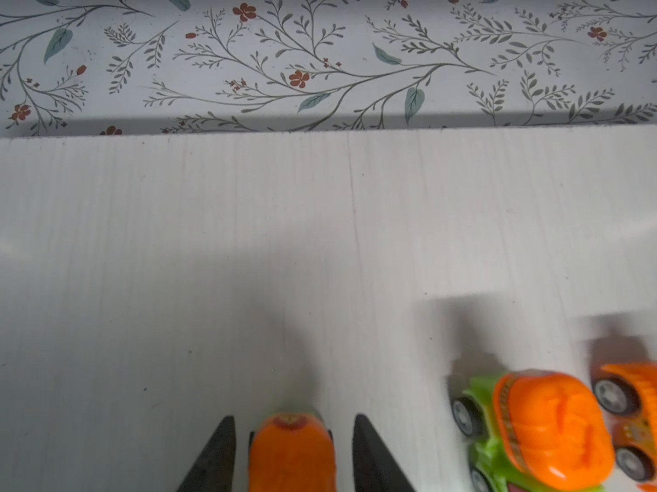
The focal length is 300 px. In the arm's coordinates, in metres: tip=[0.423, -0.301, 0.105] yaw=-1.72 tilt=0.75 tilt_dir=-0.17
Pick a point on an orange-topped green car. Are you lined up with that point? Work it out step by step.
Orange-topped green car: pixel (291, 471)
Where the gripper would land if lowered straight down: (291, 435)
Gap right in the picture: about 0.000 m
Gap up in the picture: about -0.005 m
Picture right, in the arm's axes = (cos(yaw), sin(yaw)) = (cos(-1.72), sin(-1.72)) = (-0.149, -0.989)
Picture up, in the arm's axes = (-sin(yaw), cos(yaw)) = (0.989, -0.149)
Move = gap right * picture right + gap up * picture up = 0.000 * (-0.149, -0.989) + (-0.005) * (0.989, -0.149) = (-0.005, 0.001) m
New position = tip + move = (0.423, -0.301) + (-0.005, 0.001) = (0.418, -0.300) m
Distance to move = sqrt((-0.005)^2 + 0.001^2) = 0.005 m
Lined up (within 0.02 m)? 0.005 < 0.02, so yes
